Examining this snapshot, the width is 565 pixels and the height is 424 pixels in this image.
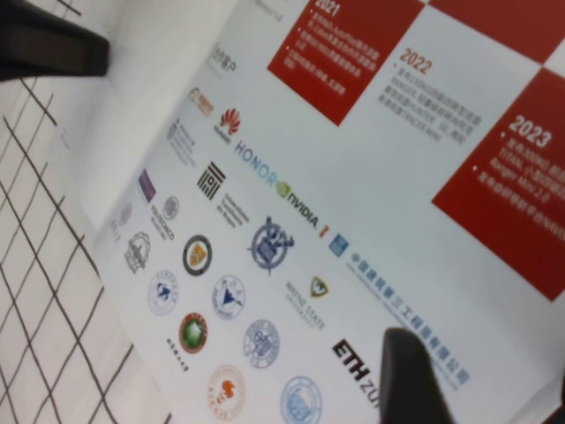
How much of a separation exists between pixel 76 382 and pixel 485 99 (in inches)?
11.17

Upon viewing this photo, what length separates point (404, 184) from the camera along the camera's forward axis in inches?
6.84

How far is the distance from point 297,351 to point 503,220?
0.271 ft

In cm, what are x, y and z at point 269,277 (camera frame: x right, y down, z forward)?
(-0.4, 2.1, 20.4)

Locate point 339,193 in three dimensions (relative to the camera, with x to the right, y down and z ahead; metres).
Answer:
(0.021, -0.011, 0.190)

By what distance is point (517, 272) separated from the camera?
145 millimetres

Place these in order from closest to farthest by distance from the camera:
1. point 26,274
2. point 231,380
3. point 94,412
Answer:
point 231,380, point 94,412, point 26,274

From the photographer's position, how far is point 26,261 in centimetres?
42.8

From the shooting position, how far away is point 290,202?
20.5cm

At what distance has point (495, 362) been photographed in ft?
0.477

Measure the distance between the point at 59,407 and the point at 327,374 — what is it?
0.226m

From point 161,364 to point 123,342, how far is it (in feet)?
0.235

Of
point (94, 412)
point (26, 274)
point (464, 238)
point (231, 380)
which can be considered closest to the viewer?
point (464, 238)

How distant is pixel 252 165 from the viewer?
0.731ft

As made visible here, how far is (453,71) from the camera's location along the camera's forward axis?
0.560 ft

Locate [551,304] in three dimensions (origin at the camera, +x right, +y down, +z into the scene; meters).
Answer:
(0.069, 0.021, 0.138)

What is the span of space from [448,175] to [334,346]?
0.067 metres

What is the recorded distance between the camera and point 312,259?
19.3 cm

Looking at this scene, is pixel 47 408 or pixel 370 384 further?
pixel 47 408

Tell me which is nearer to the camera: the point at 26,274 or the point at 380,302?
the point at 380,302

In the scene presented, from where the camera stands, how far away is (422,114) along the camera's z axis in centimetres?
17.5

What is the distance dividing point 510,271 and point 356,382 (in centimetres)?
6.0

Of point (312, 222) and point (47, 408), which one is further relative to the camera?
point (47, 408)
